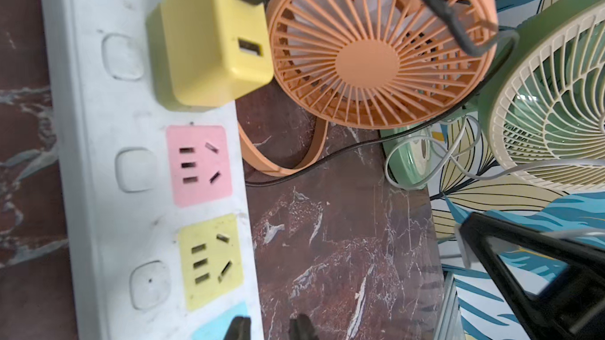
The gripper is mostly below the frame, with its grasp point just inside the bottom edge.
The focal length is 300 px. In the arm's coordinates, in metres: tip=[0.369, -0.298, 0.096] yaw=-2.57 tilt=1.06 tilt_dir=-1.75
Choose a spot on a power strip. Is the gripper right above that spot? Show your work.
Power strip: at (150, 163)
Going straight down, the gripper lands at: (180, 304)
Gap right in the picture ~ -0.019 m
Gap up in the picture ~ 0.053 m
Picture right, in the arm's axes = (cos(yaw), sin(yaw)) = (cos(-2.57), sin(-2.57)) = (-0.841, -0.541)
Picture up, in the arm's axes = (-sin(yaw), cos(yaw)) = (0.541, -0.841)
Move = gap right * picture right + gap up * picture up = -0.019 * (-0.841, -0.541) + 0.053 * (0.541, -0.841) = (0.045, -0.034) m
Goal = tip + move = (0.369, -0.298) + (0.045, -0.034) = (0.414, -0.332) m
Length of the move = sqrt(0.045**2 + (-0.034)**2) = 0.056 m
Lined up (within 0.02 m)? 0.056 >= 0.02, so no
